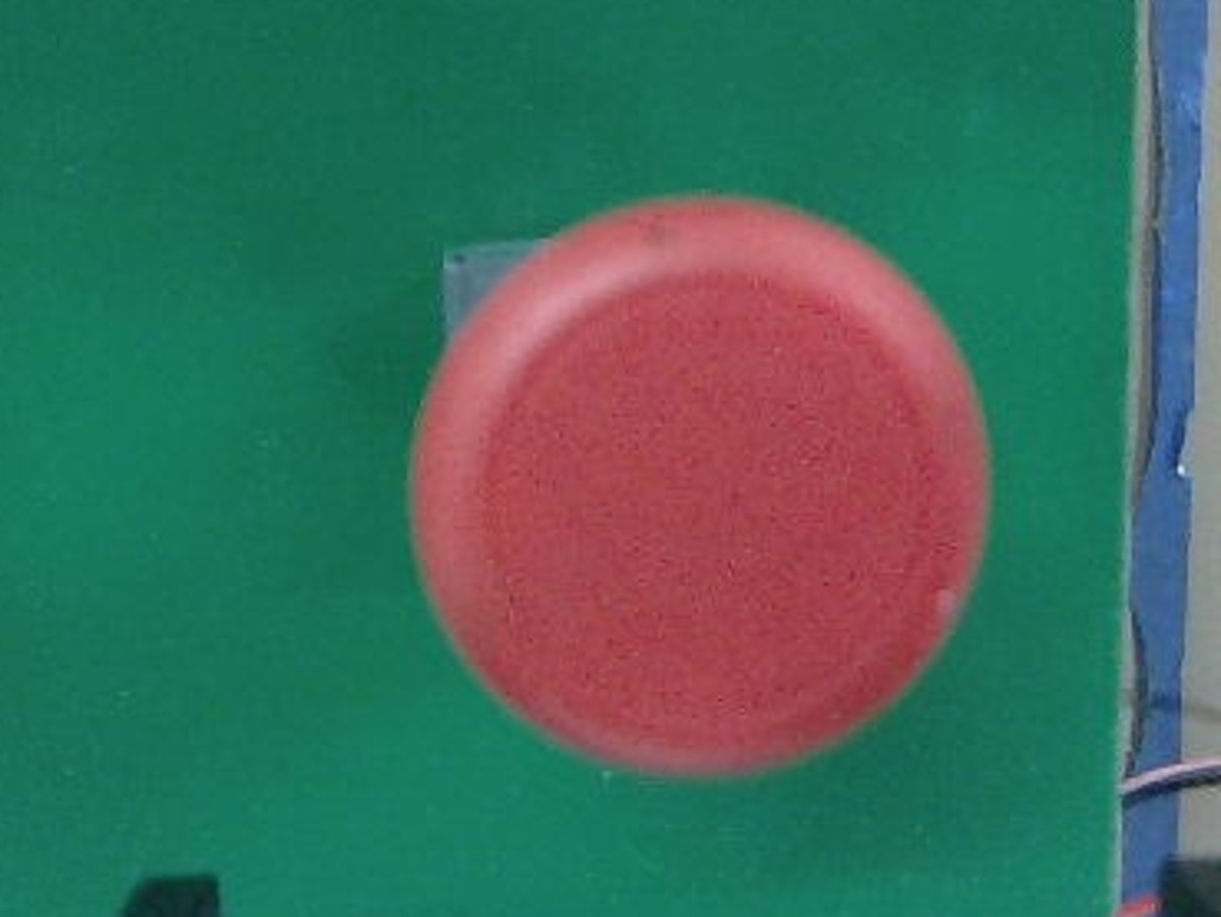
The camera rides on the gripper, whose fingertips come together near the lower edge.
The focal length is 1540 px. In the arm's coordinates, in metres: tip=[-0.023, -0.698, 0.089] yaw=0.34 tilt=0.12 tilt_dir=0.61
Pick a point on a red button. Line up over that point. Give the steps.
Red button: pixel (703, 478)
Spot straight below the gripper: (651, 835)
Gap right in the image: about 0.001 m
Gap up in the image: about 0.047 m
Image right, in the arm's axes = (cos(yaw), sin(yaw)) = (cos(0.34), sin(0.34)) = (0.943, 0.333)
Image up, in the arm's axes = (-sin(yaw), cos(yaw)) = (-0.333, 0.943)
Move = gap right * image right + gap up * image up = 0.001 * (0.943, 0.333) + 0.047 * (-0.333, 0.943) = (-0.015, 0.045) m
New position = tip + move = (-0.023, -0.698) + (-0.015, 0.045) = (-0.038, -0.653) m
Length of the move = sqrt((-0.015)^2 + 0.045^2) = 0.047 m
Already lined up (within 0.02 m)? 0.047 >= 0.02, so no
